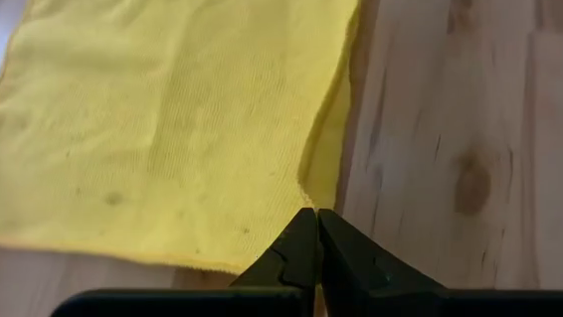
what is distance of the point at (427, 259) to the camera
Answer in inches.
6.4
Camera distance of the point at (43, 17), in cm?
26.4
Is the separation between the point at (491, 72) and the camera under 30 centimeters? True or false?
true
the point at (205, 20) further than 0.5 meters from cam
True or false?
false
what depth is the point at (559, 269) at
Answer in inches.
5.9
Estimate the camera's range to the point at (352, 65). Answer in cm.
20.3
